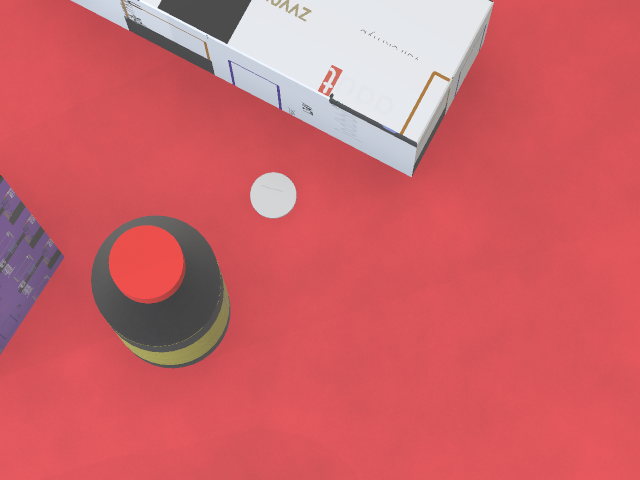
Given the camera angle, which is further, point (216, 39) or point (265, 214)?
point (265, 214)

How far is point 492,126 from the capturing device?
1.046m

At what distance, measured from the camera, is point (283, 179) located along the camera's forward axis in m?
1.040

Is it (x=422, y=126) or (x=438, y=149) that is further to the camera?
(x=438, y=149)

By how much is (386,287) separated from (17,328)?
0.568ft

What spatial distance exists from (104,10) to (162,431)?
0.199 meters

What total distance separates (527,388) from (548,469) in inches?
1.52

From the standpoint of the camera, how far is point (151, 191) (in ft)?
3.419

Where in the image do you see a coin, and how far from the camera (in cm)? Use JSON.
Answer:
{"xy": [273, 195], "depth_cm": 103.9}

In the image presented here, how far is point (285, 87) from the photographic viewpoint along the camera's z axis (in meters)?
0.993

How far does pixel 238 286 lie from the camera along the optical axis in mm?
1034

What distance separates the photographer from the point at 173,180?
1043 millimetres

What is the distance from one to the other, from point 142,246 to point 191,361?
0.453 feet

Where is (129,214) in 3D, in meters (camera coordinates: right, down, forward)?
(-0.090, -0.012, 1.040)

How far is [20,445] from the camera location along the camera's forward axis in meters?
1.023

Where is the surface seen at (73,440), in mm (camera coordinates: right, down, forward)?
(-114, 93, 1023)

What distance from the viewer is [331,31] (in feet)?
3.198
